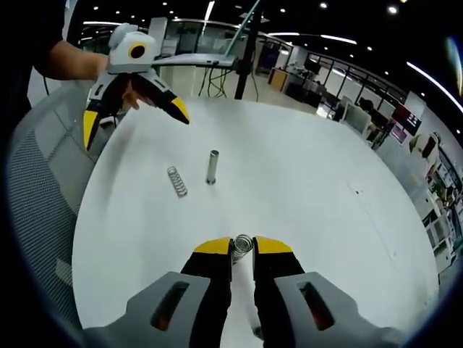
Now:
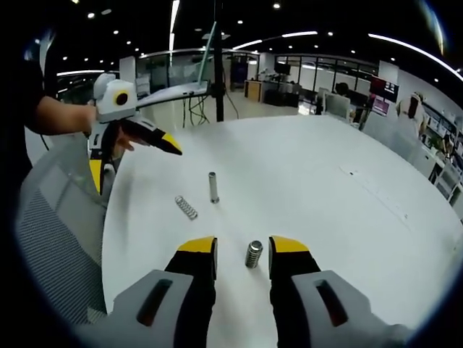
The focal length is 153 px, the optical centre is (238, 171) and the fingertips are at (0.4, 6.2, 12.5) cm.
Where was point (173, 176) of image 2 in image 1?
[173, 144]
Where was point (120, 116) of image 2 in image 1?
[132, 70]
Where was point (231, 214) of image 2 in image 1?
[224, 201]
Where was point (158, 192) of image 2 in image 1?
[153, 157]
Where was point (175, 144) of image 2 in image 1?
[184, 111]
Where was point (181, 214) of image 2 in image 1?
[170, 188]
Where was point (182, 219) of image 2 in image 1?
[170, 194]
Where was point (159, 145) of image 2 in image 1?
[167, 109]
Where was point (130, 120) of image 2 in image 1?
[142, 76]
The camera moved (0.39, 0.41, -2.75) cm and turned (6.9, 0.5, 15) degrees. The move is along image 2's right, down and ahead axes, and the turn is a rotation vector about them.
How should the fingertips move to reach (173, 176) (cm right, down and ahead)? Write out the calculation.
Match in image 1: (173, 144)
Lens distortion: small
Corrected for the turn = (173, 144) rotated by (-6.9, -0.5, -15) degrees = (170, 180)
Shift in y = 180 - 176 = 4 px, too small to triangulate
Depth by eye ≈ 32.0 cm
Right of the camera ≈ -14.4 cm
Down from the camera ≈ 1.2 cm
Offset = (right, down, depth) - fingertips = (-14.4, 1.2, 32.0) - (0.4, 6.2, 12.5) = (-14.8, -5.0, 19.5) cm
Between the fingers? no
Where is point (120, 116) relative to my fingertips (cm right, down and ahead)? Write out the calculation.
Match in image 1: (132, 70)
Lens distortion: too large to triangulate
Depth by eye ≈ 19.1 cm
Right of the camera ≈ -20.0 cm
Down from the camera ≈ -9.3 cm
Offset = (right, down, depth) - fingertips = (-20.0, -9.3, 19.1) - (0.4, 6.2, 12.5) = (-20.4, -15.5, 6.6) cm
Between the fingers? no
